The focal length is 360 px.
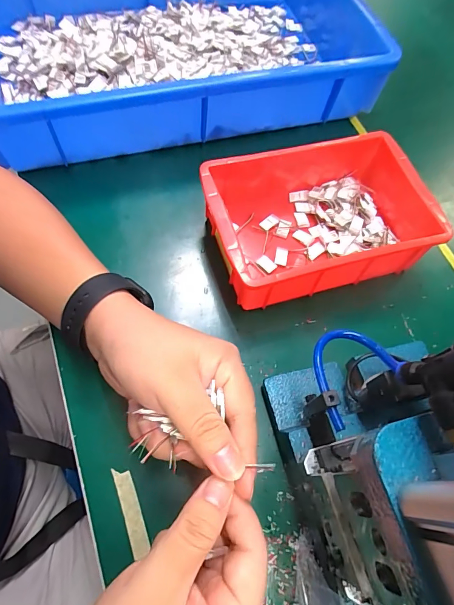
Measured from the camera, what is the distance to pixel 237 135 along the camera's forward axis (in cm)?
42.0

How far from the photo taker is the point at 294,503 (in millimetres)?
264

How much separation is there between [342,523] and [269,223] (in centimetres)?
27.1

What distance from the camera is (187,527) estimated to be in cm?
17.7

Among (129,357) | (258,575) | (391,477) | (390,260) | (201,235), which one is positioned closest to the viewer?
(391,477)

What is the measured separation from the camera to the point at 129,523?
25.0 cm

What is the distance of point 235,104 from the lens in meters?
0.37

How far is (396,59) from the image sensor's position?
0.38 meters

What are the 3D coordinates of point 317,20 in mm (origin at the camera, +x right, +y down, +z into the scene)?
(124, -384, 525)

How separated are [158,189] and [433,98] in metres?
0.38

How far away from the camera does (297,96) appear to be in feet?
1.26

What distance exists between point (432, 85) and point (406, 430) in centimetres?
52.5

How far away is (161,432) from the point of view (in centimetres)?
22.1

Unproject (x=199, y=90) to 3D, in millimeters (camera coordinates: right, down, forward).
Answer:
(-24, -190, 342)

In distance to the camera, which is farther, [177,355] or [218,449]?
[177,355]

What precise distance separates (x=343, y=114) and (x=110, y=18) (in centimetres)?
30.0

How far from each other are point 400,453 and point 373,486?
0.05 metres

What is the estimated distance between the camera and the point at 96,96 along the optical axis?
1.046 feet

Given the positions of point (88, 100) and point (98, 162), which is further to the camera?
point (98, 162)

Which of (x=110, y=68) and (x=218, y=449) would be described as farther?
(x=110, y=68)

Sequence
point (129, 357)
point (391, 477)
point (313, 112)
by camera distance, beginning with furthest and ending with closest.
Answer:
point (313, 112), point (129, 357), point (391, 477)

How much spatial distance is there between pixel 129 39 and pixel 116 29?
0.058ft

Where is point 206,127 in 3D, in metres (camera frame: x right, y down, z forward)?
(-0.021, -0.180, 0.390)
